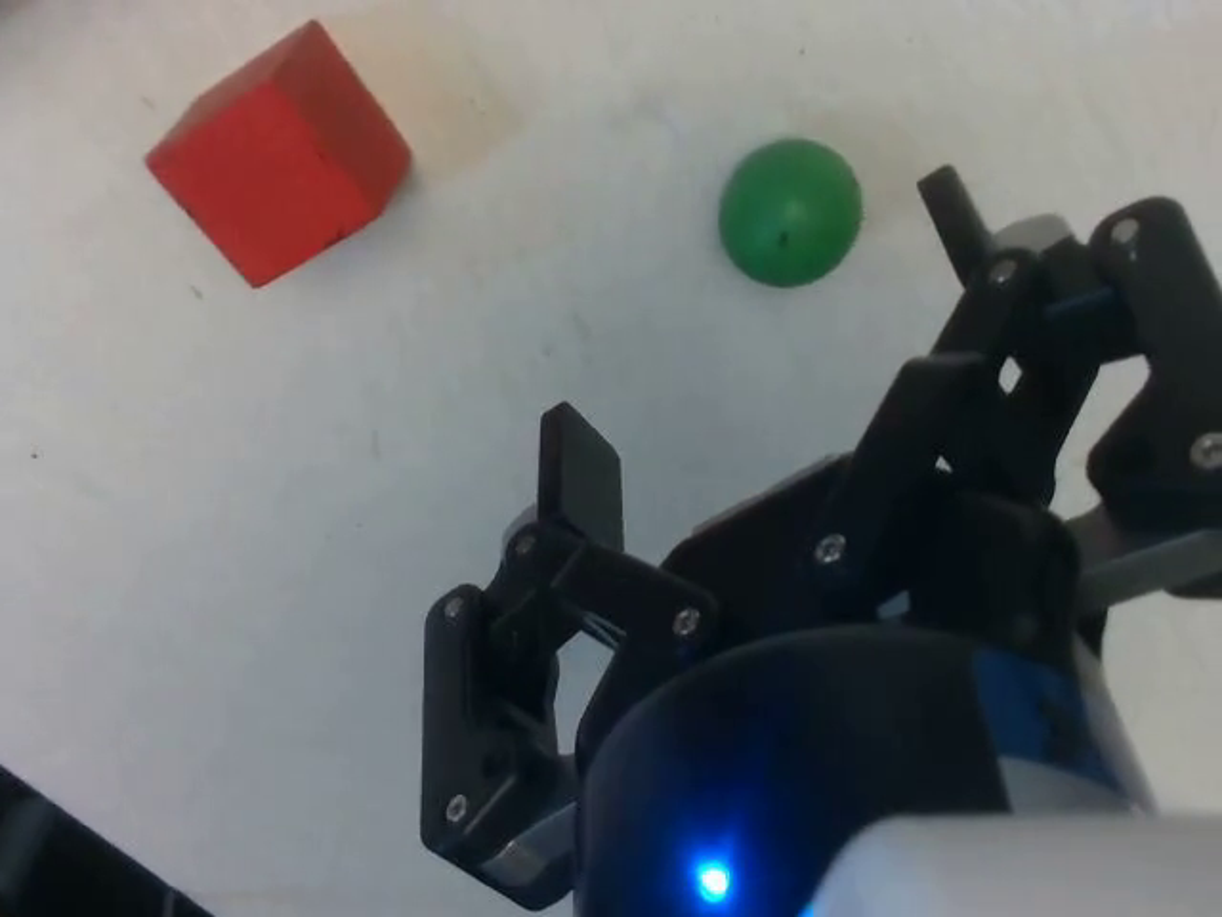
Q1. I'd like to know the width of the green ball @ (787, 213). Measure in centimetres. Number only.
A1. 4.3

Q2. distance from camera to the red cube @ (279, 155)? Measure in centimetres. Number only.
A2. 32.8

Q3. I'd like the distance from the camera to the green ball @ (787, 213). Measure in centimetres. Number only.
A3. 34.1

